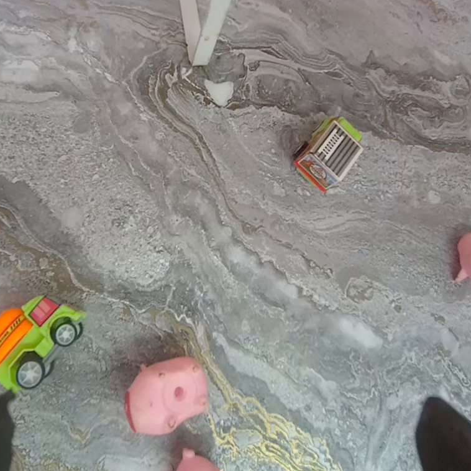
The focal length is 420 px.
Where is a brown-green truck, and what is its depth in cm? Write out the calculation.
Location: (327, 154)
Endpoints: (308, 181), (352, 125)
Apparent size = sqrt((352 - 308)^2 + (181 - 125)^2) = 71 px
Physical size ≈ 4.3 cm
Distance = focal length * physical size / apparent size = 420 * 4.3 / 71 = 25.4 cm
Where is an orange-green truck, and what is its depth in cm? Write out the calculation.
Location: (27, 343)
Endpoints: (0, 314), (55, 360)
Apparent size = sqrt((55 - 0)^2 + (360 - 314)^2) = 72 px
Physical size ≈ 3.5 cm
Distance = focal length * physical size / apparent size = 420 * 3.5 / 72 = 20.4 cm
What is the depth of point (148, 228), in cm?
26.0
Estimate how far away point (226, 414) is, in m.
0.247
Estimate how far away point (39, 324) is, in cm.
21.0
